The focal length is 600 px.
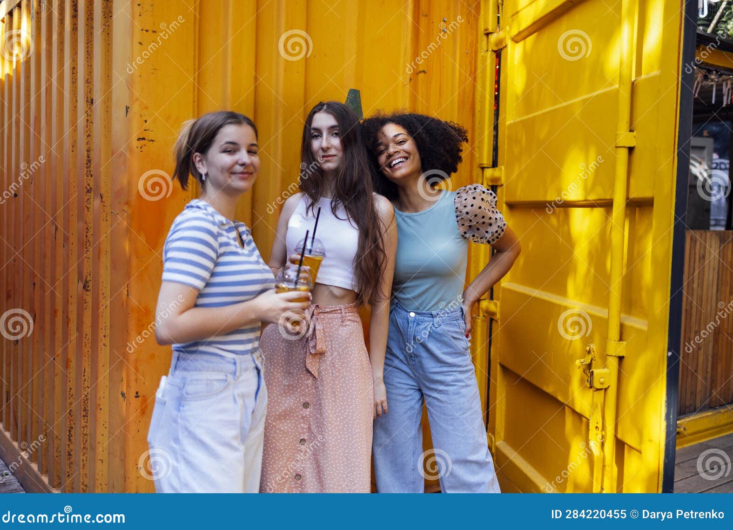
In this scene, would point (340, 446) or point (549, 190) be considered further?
point (549, 190)

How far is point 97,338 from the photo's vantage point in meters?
2.41

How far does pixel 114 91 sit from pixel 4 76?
209 cm

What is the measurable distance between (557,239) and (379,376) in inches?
37.3

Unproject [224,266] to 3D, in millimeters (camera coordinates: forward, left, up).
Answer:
(1623, 383, -5)

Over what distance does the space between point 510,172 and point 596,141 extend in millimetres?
578

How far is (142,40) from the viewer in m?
2.17

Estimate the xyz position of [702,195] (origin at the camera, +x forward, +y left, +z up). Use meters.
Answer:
(7.12, -3.95, 0.82)

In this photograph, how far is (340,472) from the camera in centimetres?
204

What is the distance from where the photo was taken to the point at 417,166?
2.30 m

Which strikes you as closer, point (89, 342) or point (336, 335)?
point (336, 335)

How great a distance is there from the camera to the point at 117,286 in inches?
89.1

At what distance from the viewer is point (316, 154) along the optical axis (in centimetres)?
213

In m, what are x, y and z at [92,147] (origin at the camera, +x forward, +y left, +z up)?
(2.44, 1.11, 0.47)

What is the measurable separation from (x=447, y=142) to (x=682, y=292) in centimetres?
106

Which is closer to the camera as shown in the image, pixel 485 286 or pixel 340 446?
pixel 340 446

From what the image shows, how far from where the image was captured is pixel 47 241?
299cm

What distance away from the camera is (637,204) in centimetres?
205

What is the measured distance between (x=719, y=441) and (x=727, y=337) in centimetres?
85

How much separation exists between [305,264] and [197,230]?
92 centimetres

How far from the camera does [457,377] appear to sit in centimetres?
224
